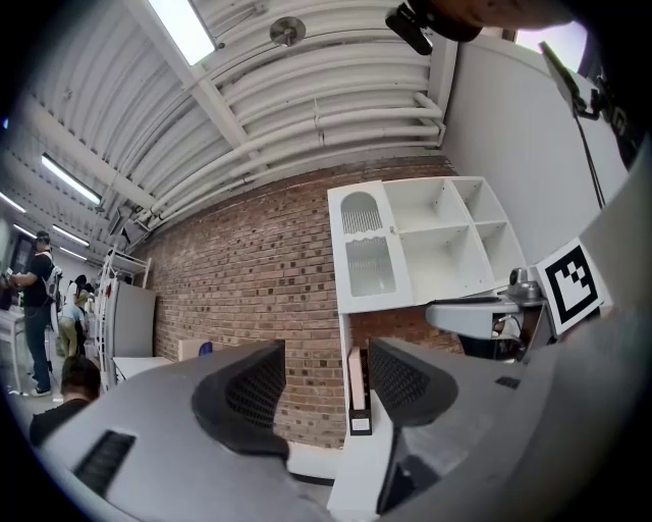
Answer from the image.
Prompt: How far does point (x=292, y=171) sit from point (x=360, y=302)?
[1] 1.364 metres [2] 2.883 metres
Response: 1

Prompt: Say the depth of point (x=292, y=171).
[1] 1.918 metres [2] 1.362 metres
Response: 2

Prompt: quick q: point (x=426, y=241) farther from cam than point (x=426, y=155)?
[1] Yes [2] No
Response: 2

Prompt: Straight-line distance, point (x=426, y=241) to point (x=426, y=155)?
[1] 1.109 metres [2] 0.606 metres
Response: 1

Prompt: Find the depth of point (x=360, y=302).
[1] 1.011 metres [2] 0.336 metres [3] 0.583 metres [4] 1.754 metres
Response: 3

